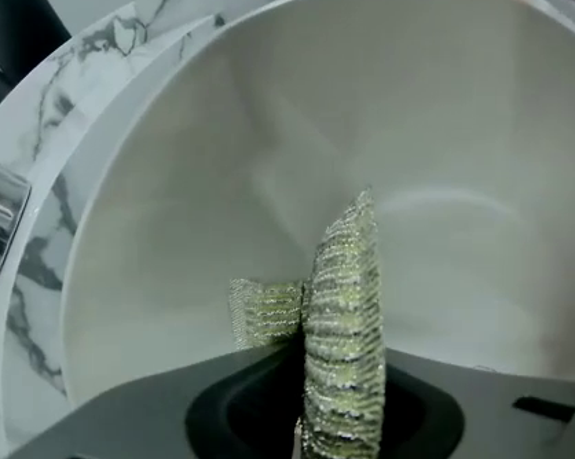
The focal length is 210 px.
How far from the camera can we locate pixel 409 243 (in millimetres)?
104

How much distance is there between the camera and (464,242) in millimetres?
91

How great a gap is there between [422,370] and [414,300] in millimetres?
51

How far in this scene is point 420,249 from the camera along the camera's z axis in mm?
101

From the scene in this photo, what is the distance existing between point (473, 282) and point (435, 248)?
0.106ft

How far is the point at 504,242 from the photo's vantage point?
0.08 metres

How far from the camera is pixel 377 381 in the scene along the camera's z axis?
0.06 m

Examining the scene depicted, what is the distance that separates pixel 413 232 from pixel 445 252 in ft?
0.07

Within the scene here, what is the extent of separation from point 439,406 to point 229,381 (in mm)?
68

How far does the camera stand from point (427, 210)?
101mm

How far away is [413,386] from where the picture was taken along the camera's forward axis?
49mm

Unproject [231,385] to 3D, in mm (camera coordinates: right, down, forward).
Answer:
(-20, 52, 60)

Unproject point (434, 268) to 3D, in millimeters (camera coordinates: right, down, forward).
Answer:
(81, 22, 98)

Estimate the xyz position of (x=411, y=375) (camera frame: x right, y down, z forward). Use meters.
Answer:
(0.040, 0.050, 0.053)

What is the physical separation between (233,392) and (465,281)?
0.13 m

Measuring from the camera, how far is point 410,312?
0.10 metres

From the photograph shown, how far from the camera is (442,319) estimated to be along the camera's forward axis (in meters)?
0.09
